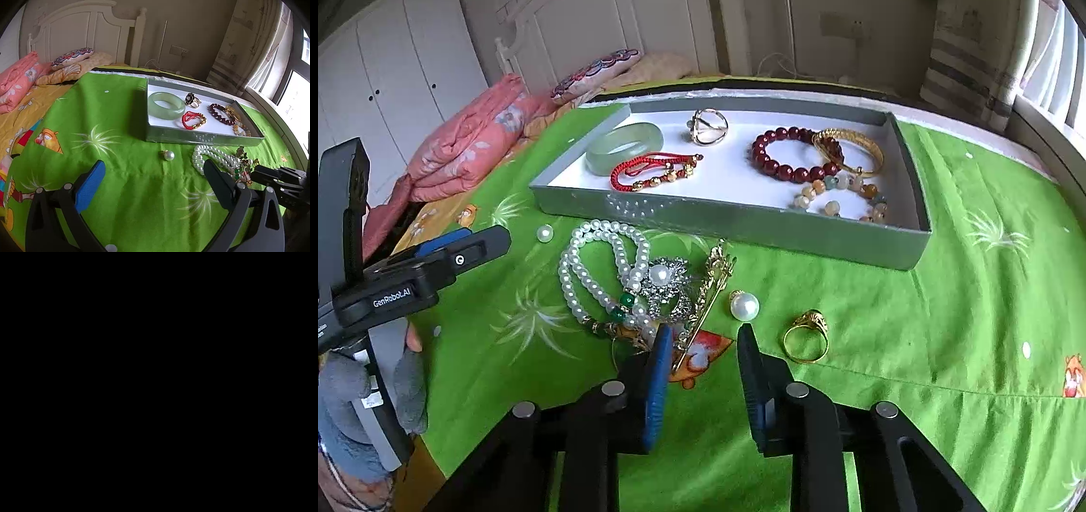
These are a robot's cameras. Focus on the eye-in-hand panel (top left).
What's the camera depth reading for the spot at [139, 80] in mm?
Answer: 339
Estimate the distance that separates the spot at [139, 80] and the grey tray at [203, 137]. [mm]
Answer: 259
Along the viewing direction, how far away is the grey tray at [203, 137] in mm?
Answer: 176
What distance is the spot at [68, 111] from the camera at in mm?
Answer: 186
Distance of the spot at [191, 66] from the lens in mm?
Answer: 991
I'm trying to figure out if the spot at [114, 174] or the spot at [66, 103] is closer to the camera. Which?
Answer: spot at [114, 174]
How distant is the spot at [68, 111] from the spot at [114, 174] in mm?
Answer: 158
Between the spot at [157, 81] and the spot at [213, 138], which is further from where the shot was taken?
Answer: spot at [157, 81]
